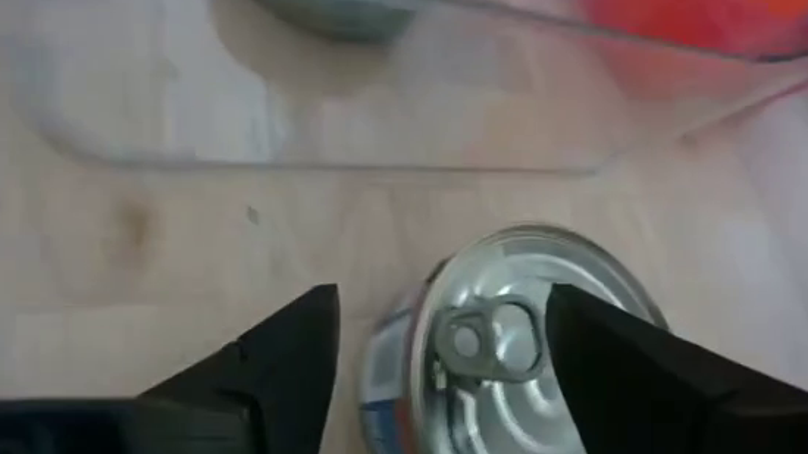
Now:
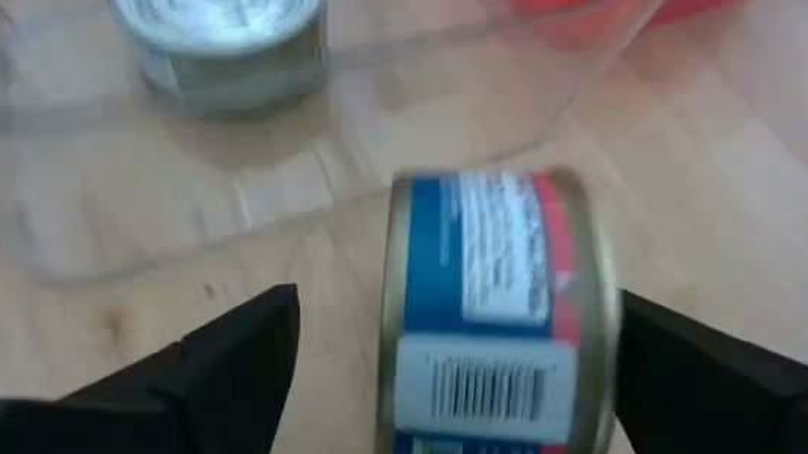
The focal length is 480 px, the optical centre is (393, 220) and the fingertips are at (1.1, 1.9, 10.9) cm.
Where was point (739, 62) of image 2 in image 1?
[751, 158]
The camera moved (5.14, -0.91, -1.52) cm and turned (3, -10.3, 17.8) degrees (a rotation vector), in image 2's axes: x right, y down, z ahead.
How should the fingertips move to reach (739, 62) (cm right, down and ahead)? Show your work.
Match in image 1: (751, 158)
Lens distortion: small
Corrected for the turn = (751, 158) rotated by (-3, 10.3, -17.8) degrees = (860, 38)
Shift in x = 860 - 739 = 121 px
Pixels from centre = 860 - 393 = 467 px
Depth = (focal length · move right - pixels from centre · move ahead) / shift = (480 · 5.14 - 467 · (-1.52)) / 121 = (2467.2 - (-709.84)) / 121 = 3177.04 / 121 = 26.3 cm
Right of the camera ≈ 19.2 cm
Down from the camera ≈ -8.8 cm
Offset = (right, down, depth) - fingertips = (19.2, -8.8, 26.3) - (1.1, 1.9, 10.9) = (18.1, -10.7, 15.4) cm
Would the fingertips close on that exact spot? no
